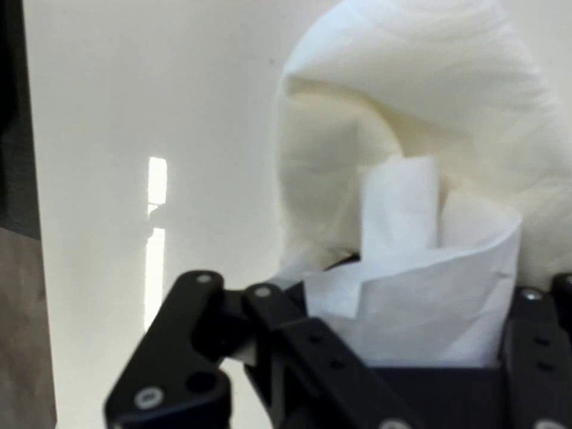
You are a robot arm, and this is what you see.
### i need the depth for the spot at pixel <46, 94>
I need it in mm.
167 mm

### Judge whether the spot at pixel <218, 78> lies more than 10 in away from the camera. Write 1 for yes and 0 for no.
0

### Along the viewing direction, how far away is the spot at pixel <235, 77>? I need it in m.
0.146 m

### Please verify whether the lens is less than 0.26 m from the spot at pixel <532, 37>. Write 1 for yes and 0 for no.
1

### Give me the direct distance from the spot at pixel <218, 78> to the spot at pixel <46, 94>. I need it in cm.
7.1 cm

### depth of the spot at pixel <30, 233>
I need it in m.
0.248 m

